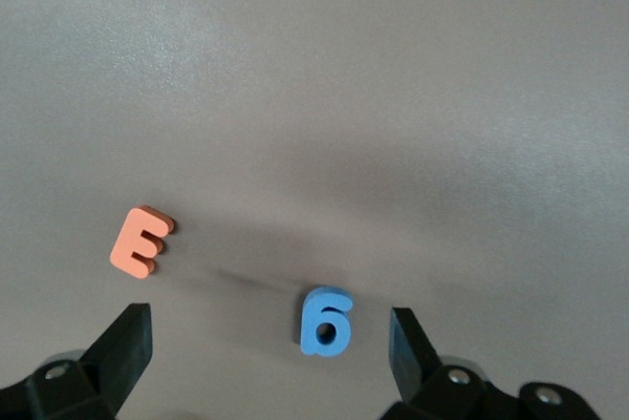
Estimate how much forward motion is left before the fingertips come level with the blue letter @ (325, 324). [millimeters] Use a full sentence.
For the fingertips to be even with the blue letter @ (325, 324), the arm must advance 36 millimeters.
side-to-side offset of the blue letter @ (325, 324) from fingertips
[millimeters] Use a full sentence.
The left/right displacement of the blue letter @ (325, 324) relative to the tool tip is 25 millimeters right.
